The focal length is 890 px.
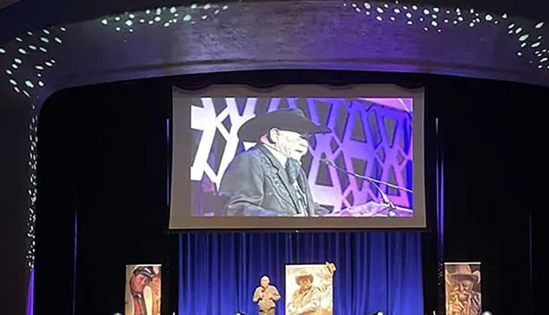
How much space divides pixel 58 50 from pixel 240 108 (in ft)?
10.1

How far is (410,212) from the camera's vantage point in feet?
47.0

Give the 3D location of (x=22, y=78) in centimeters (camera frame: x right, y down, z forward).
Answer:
(-377, -117, 1356)

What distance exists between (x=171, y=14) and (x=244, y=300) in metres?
6.39

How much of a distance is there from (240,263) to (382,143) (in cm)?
384

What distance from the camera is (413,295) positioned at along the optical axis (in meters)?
16.2

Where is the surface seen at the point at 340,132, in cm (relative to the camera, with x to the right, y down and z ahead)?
(108, -41, 1444)

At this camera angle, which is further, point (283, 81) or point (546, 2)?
point (283, 81)

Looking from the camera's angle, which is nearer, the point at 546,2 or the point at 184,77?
the point at 546,2

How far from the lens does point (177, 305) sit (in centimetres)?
1606

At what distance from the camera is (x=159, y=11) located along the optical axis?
471 inches

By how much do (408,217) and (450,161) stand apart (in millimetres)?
1724

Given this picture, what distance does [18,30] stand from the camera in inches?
492

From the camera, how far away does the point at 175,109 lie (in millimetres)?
14670

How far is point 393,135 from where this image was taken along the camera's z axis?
47.8ft

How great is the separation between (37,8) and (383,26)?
188 inches

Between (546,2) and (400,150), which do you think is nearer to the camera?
(546,2)

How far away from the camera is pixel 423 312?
52.2 ft

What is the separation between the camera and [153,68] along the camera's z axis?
47.0ft

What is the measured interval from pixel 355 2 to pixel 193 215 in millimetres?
4655

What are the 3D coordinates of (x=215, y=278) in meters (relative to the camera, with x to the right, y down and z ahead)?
(-1.10, 2.24, 16.53)
